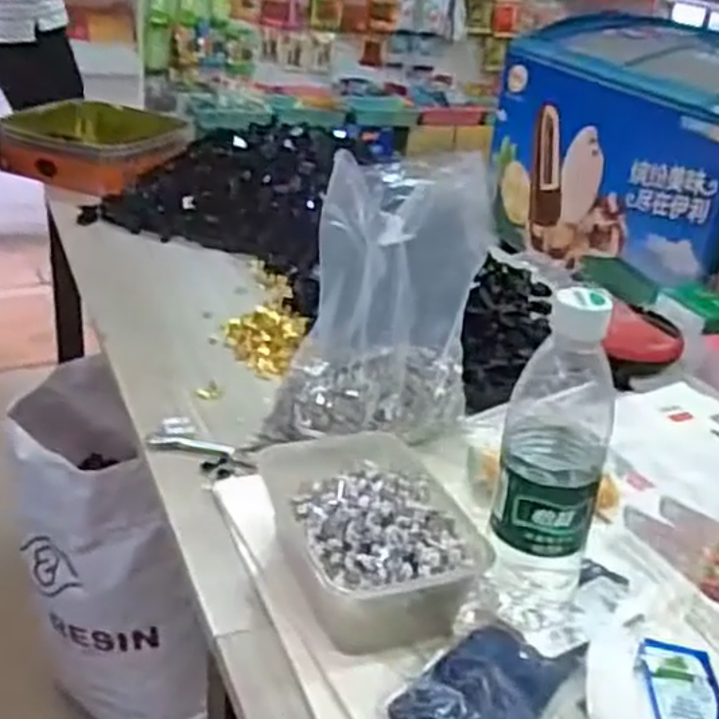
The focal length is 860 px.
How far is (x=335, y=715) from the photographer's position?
497 millimetres

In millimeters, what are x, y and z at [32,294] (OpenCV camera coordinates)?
(-869, -174, 2264)

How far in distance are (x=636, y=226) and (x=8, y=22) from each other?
6.136 feet

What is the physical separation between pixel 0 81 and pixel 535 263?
1.78 m

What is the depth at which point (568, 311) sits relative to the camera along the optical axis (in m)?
0.49

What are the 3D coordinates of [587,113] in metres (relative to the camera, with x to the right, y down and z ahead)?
(0.692, -0.746, 2.620)

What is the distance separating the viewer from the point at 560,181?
278.7 centimetres

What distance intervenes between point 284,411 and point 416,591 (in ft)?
0.78

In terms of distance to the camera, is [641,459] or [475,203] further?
[641,459]

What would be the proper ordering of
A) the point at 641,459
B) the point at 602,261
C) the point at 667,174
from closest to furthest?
the point at 641,459, the point at 667,174, the point at 602,261

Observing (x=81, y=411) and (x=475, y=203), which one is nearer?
(x=475, y=203)

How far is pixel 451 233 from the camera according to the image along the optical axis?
68.5cm

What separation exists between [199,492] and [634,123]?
7.101 feet

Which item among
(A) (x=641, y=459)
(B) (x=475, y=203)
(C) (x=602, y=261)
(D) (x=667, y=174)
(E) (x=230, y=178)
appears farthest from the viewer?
(C) (x=602, y=261)

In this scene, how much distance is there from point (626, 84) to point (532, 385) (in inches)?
87.72

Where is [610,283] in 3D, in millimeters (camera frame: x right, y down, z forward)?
(785, -238, 2705)

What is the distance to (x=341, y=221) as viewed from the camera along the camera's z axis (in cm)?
66.8

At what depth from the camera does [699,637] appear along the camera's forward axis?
1.904 feet

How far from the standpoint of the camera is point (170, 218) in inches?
45.86

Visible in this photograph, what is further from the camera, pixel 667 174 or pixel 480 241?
pixel 667 174

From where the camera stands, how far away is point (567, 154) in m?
2.73

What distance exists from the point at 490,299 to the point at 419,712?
1.885ft

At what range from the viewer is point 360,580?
53.3 cm
